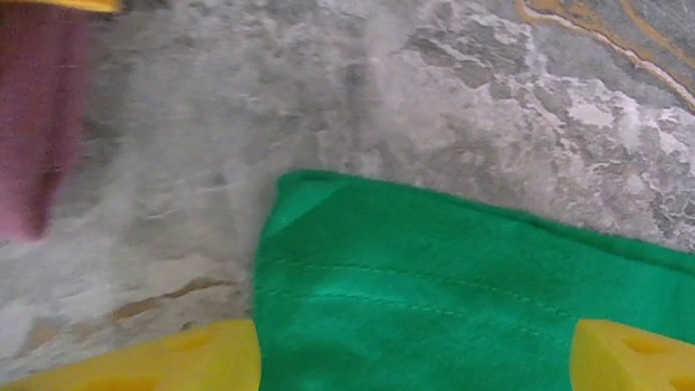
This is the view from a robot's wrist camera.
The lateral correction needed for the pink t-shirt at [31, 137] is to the left.
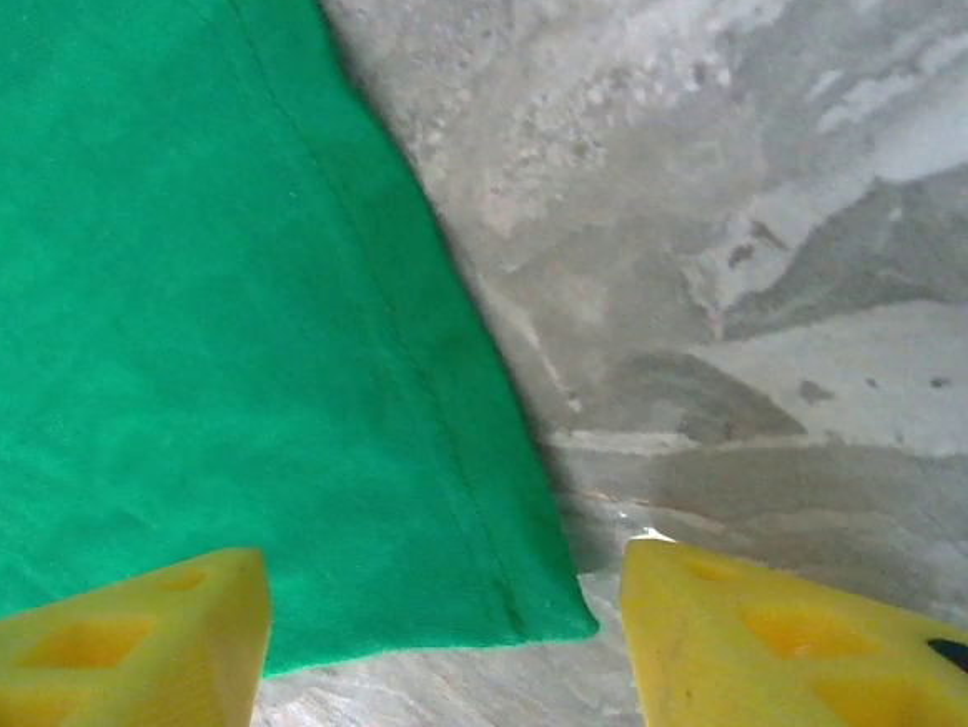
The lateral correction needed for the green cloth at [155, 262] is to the left.
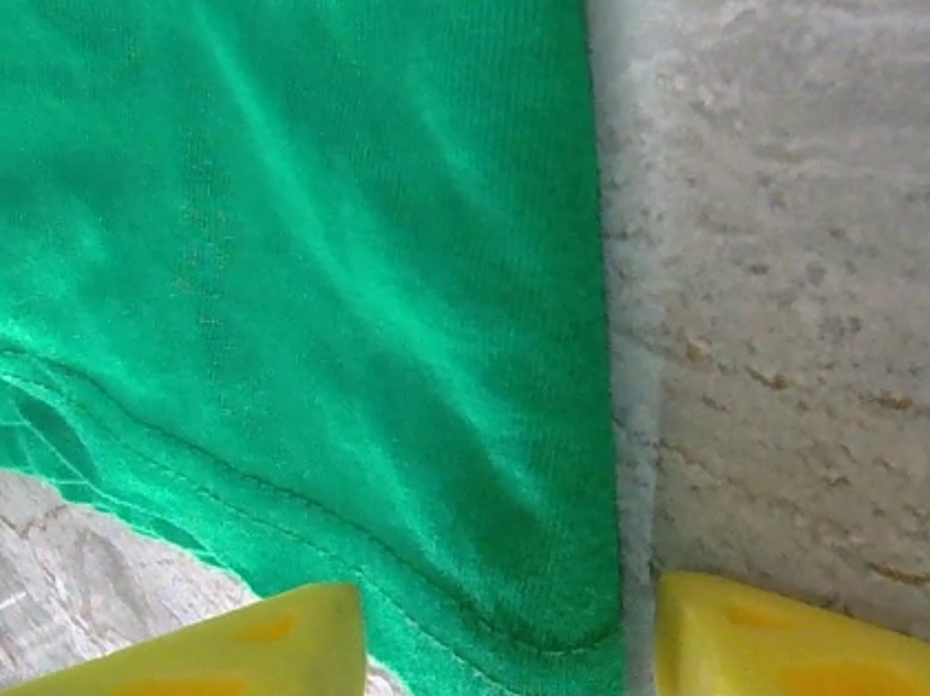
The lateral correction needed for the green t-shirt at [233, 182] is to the left.
